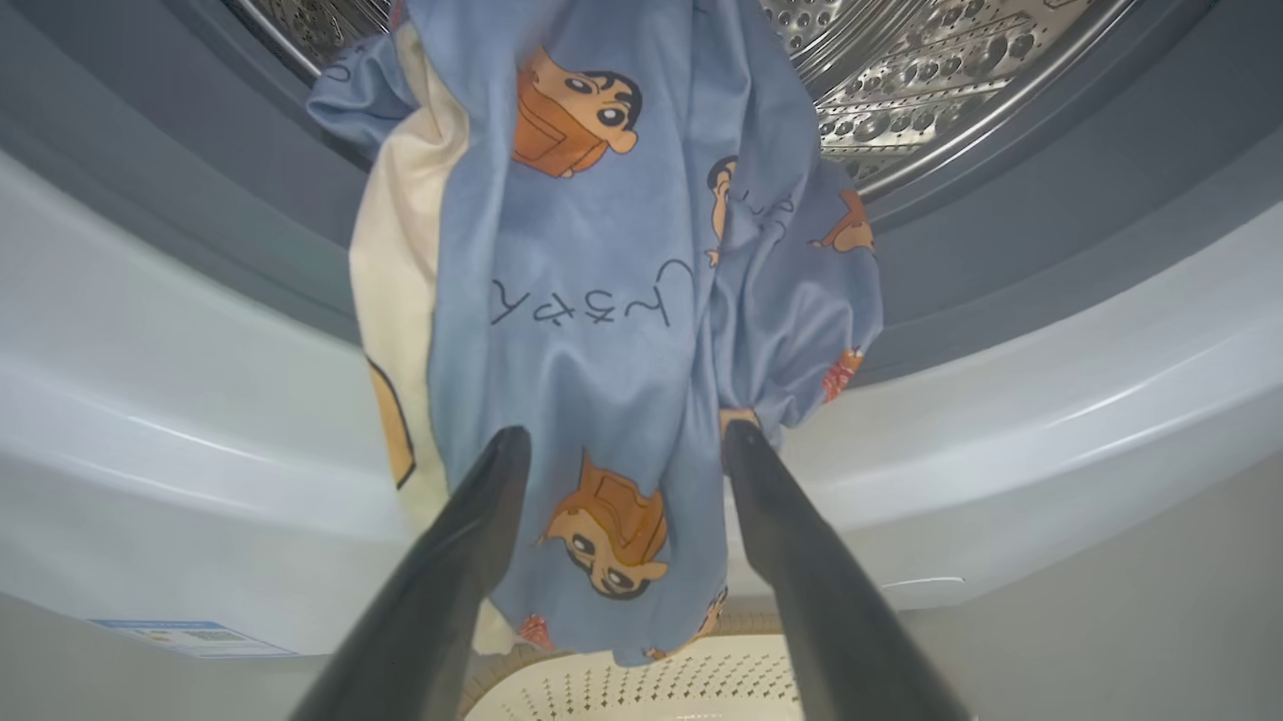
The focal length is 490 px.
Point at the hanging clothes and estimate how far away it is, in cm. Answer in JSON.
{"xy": [601, 249], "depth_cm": 12.5}
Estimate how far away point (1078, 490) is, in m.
0.225
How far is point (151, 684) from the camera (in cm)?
30.9
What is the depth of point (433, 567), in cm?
6.9
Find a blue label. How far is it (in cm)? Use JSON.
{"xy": [189, 636], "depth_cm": 26.7}
